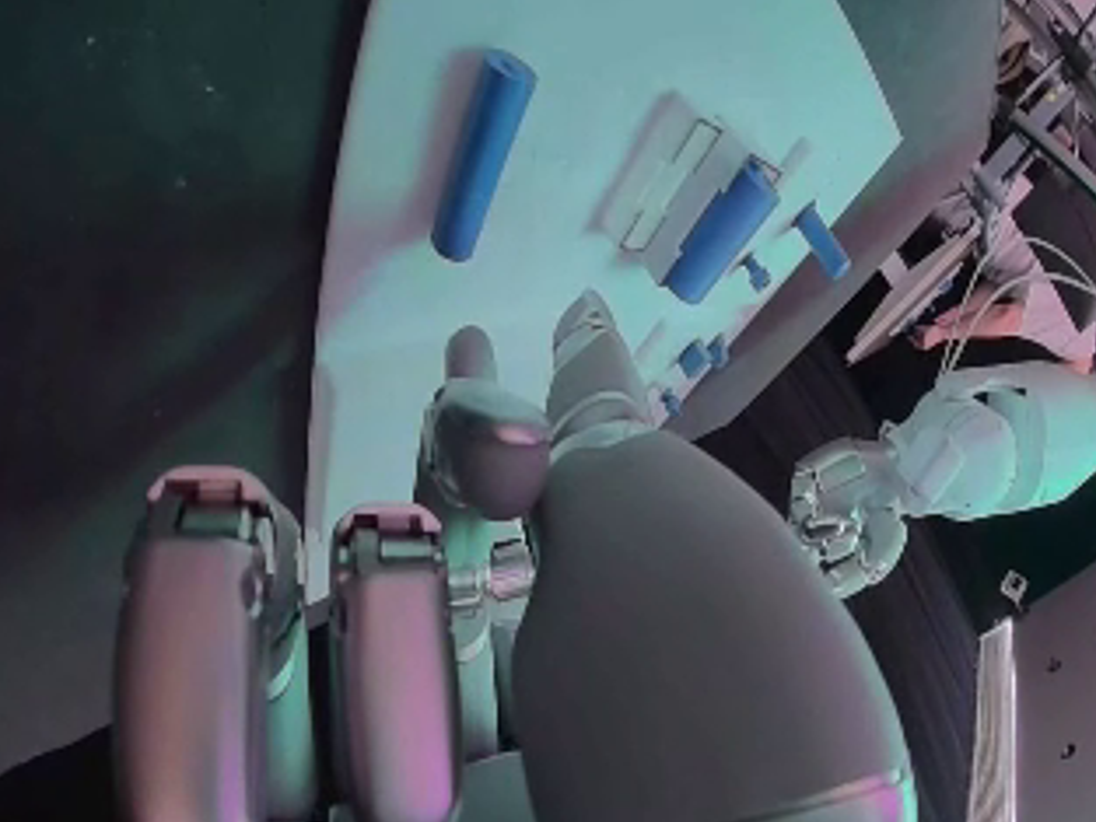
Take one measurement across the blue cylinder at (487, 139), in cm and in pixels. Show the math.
True span ~ 4.8 cm
Edge pixels: (451, 256), (514, 56)
Span in pixels = sqrt((514 - 451)**2 + (256 - 56)**2) = 210 px
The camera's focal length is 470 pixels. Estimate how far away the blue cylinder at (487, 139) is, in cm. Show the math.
Depth = focal length * true span / span in pixels = 470 * 4.8 / 210 = 10.7 cm
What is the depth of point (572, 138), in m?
0.14
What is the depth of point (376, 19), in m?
0.08
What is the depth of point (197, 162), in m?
0.08
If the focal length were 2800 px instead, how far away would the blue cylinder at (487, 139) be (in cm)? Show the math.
Depth = focal length * true span / span in pixels = 2800 * 4.8 / 210 = 64.0 cm
